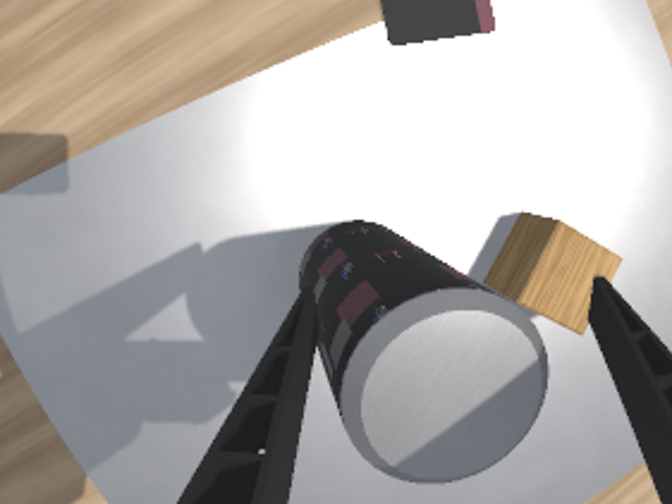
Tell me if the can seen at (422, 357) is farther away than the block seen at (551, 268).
no
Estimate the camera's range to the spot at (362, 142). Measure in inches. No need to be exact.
10 in
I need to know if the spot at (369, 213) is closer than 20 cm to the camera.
no
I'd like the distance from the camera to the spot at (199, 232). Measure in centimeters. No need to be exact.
25 cm
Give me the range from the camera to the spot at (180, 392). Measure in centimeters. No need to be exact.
26 cm
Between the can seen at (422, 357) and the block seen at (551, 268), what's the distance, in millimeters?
127 mm
